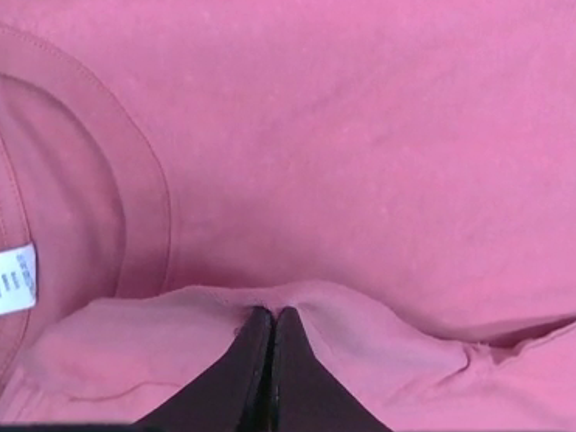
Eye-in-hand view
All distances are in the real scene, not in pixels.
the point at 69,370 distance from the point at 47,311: 2.8 cm
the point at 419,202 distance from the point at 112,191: 15.2 cm
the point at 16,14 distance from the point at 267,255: 14.7 cm
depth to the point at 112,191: 26.7 cm
